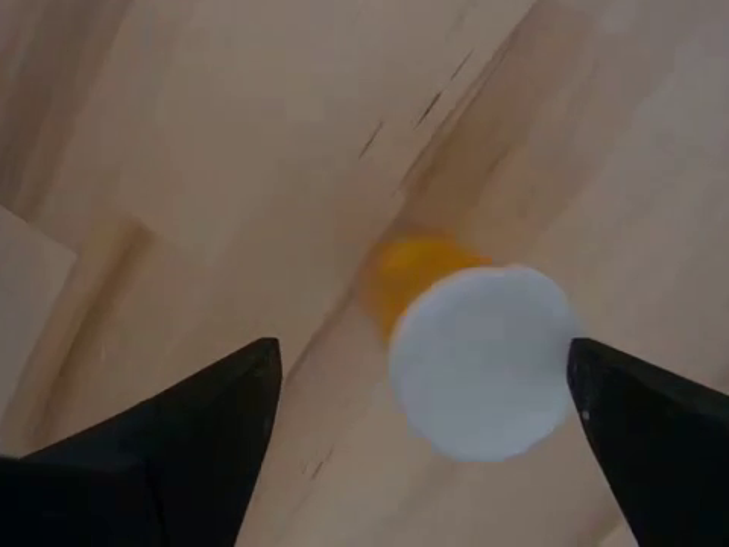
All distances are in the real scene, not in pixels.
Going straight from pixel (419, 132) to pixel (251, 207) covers 6.4 cm.
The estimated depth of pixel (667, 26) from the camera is 14.2 cm.
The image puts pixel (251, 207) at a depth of 17.6 cm.
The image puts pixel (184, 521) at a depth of 6.7 cm.
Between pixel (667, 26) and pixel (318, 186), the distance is 11.8 cm.
